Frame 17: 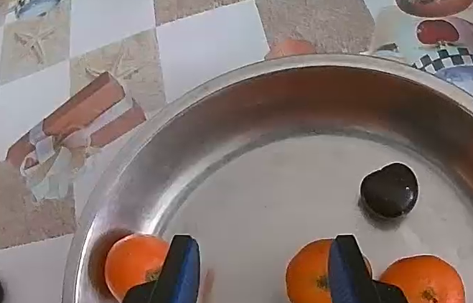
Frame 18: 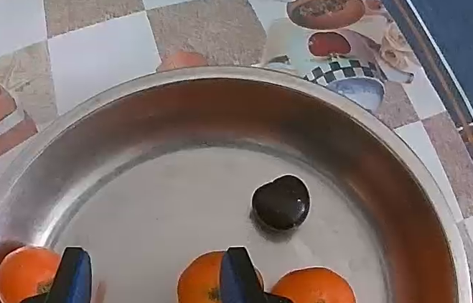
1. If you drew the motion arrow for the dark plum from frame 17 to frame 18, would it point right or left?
left
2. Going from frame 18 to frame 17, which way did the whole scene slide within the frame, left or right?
right
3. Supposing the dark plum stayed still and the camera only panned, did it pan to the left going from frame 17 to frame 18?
no
